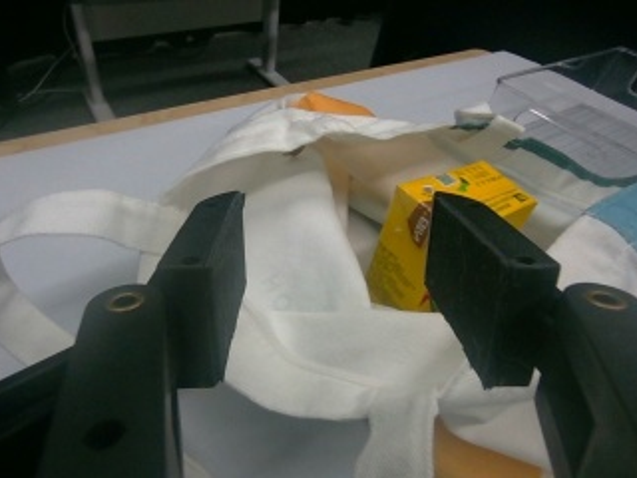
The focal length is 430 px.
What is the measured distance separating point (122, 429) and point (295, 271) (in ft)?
0.531

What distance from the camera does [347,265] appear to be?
0.208 meters

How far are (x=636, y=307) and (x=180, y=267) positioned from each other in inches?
2.95

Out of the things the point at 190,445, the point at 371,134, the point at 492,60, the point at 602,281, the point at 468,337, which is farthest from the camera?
the point at 492,60

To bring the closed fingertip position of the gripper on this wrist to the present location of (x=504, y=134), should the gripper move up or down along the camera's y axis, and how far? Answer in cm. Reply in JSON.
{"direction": "up", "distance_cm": 6.2}

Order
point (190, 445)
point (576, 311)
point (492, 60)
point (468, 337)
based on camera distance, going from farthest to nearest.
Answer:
point (492, 60) → point (190, 445) → point (468, 337) → point (576, 311)

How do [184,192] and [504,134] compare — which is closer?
[184,192]

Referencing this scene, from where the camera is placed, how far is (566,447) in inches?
2.64

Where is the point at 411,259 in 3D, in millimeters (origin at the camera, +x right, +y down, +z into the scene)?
(46, 11, 219)

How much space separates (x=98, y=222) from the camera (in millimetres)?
190

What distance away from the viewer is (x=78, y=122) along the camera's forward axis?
5.142 ft

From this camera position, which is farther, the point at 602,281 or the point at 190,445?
the point at 190,445

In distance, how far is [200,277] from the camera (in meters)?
0.074

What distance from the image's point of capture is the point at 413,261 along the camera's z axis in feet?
0.716

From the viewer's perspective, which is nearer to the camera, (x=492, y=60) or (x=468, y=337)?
(x=468, y=337)

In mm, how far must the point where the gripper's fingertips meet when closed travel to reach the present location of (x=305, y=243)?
110

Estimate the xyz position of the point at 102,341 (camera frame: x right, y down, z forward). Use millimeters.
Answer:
(-32, 15, 62)

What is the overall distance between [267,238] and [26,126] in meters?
1.688

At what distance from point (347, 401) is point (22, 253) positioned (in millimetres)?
247

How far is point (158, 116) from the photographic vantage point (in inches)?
17.66

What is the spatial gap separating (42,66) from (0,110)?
324 mm

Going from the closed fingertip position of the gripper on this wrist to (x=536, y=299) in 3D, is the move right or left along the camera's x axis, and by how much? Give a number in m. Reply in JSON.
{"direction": "right", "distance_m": 0.035}

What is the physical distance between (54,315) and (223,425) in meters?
0.124

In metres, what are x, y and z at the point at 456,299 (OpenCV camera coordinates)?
(0.030, 0.013, 0.094)

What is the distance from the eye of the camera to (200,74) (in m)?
1.993

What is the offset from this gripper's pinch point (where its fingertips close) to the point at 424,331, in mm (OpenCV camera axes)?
(43, 44, 77)

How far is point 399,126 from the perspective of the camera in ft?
0.853
